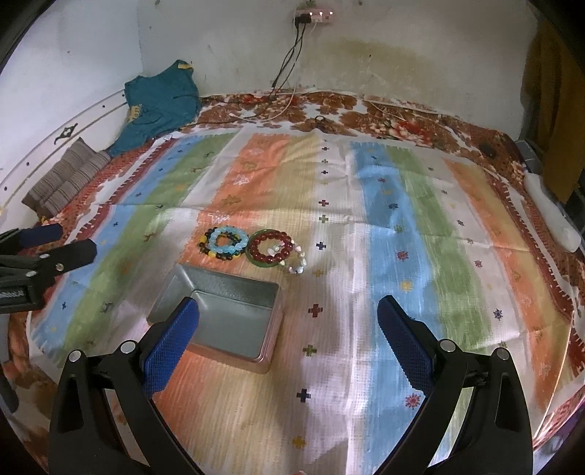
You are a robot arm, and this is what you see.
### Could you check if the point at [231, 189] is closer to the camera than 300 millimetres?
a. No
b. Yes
a.

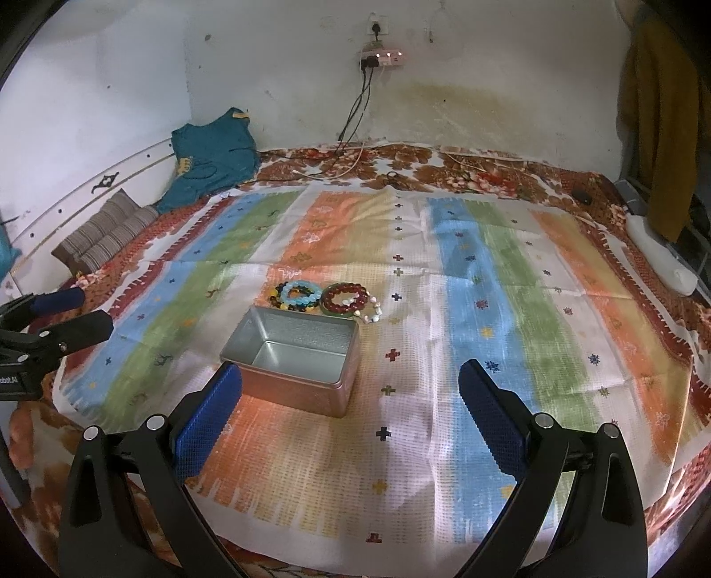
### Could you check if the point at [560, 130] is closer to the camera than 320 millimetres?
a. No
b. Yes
a.

